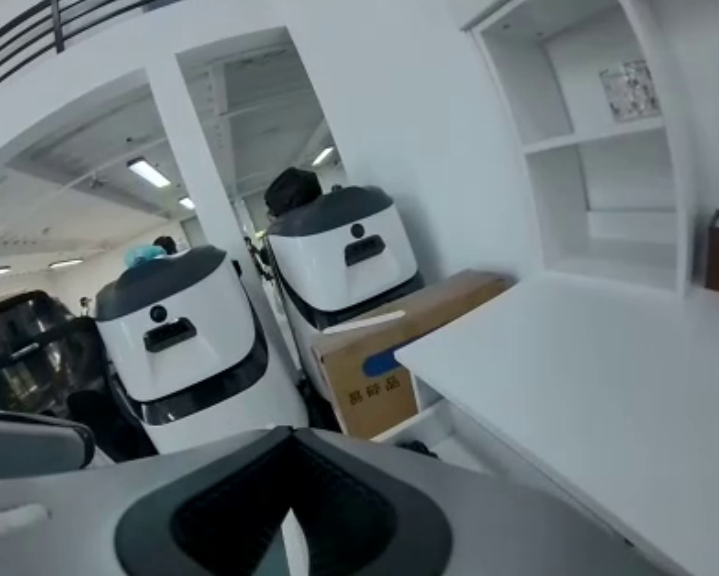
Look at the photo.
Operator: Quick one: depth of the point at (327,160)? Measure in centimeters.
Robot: I'd estimate 453.4 cm.
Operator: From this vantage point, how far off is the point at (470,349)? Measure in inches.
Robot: 15.8 in from the camera.
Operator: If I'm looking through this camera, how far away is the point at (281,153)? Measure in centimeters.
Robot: Around 425.3 cm.
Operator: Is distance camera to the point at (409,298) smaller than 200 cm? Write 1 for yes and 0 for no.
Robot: 1
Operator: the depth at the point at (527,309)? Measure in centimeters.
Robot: Around 45.3 cm.
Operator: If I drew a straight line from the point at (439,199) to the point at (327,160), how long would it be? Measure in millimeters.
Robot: About 3989 mm apart.
